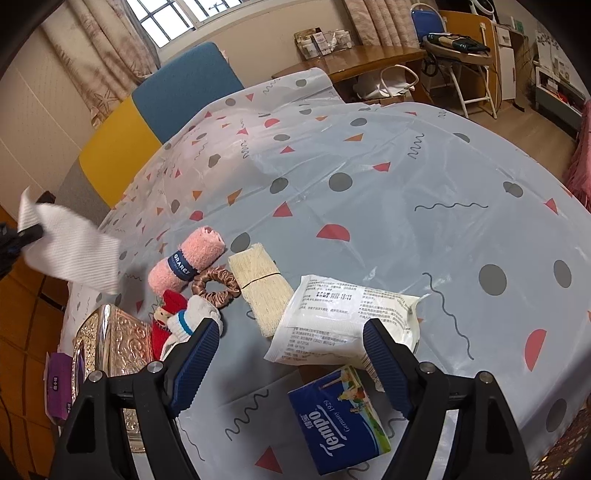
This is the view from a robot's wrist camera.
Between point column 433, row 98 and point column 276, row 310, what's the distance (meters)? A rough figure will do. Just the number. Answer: 1.73
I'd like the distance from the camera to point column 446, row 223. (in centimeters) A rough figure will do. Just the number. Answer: 19
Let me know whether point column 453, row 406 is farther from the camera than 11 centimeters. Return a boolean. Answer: False
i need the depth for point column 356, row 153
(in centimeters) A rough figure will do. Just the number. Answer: 30
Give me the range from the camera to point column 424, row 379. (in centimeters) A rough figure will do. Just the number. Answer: 6
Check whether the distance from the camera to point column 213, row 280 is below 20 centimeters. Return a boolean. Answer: False
